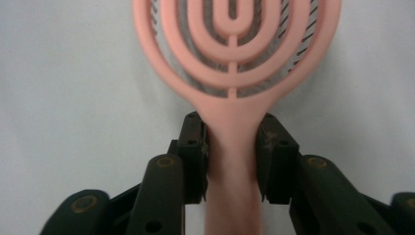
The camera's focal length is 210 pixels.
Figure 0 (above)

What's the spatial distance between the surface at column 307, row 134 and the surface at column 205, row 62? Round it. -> 6 cm.
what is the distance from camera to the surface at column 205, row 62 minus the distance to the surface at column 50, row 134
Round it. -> -2 cm.
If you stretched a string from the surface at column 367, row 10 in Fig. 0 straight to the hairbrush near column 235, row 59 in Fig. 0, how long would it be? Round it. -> 8 cm.
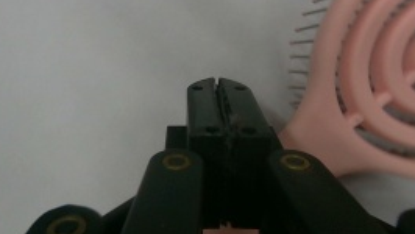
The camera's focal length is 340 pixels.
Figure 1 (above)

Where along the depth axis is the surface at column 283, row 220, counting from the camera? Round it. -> 7 cm.
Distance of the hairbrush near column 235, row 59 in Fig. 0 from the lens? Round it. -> 8 cm.
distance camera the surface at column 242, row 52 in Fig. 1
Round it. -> 13 cm.
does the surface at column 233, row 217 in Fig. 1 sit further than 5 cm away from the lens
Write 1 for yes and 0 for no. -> 1
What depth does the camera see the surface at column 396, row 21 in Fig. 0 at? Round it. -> 11 cm.
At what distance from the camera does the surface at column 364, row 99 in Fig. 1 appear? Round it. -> 11 cm.
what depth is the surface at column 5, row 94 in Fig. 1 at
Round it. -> 13 cm.
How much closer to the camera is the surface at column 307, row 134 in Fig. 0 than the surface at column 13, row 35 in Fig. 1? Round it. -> 3 cm.
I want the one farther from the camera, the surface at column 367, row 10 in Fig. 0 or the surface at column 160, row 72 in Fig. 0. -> The surface at column 367, row 10 in Fig. 0.
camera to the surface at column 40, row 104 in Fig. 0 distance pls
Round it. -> 11 cm.
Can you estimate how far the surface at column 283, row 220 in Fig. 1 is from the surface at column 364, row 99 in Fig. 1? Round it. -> 6 cm.
